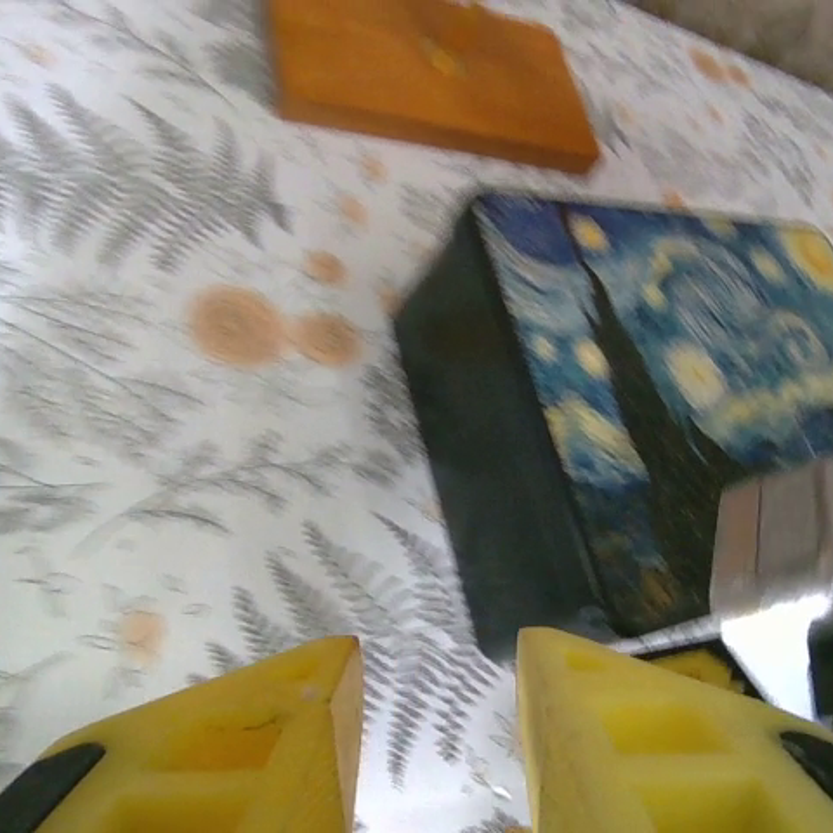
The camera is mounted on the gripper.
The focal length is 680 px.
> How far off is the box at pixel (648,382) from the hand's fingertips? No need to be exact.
8 inches.
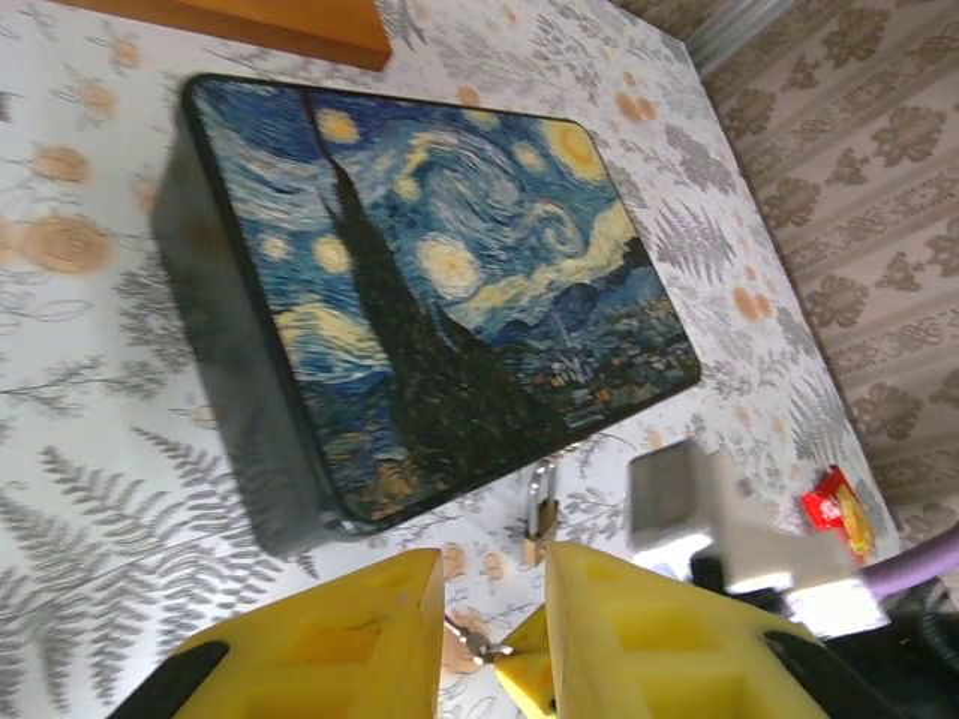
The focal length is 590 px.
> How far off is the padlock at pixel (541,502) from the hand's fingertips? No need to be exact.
9 inches.
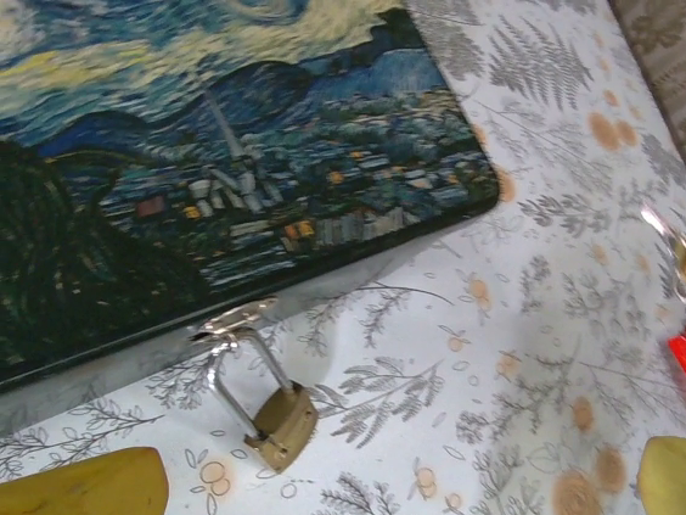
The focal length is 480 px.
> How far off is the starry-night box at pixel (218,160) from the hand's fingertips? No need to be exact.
4 inches.
